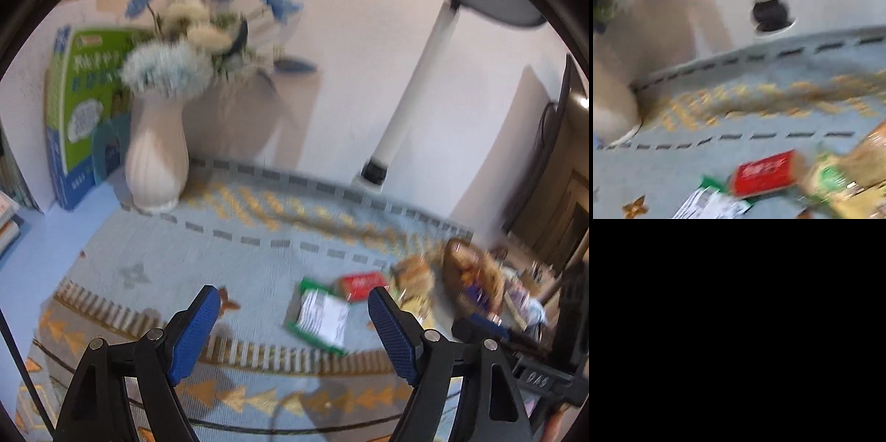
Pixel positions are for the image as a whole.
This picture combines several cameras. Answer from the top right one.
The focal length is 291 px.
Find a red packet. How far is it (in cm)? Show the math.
Location: (765, 179)
Edge pixels: (728, 185), (805, 165)
Size in the image = √((805 − 728)² + (185 − 165)²) = 80 px
Actual size ≈ 6.7 cm
Distance from the camera = focal length × actual size ÷ size in the image = 291 × 6.7 ÷ 80 = 24.4 cm
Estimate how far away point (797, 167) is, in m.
0.225
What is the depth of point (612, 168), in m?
0.371
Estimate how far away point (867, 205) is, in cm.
19.7
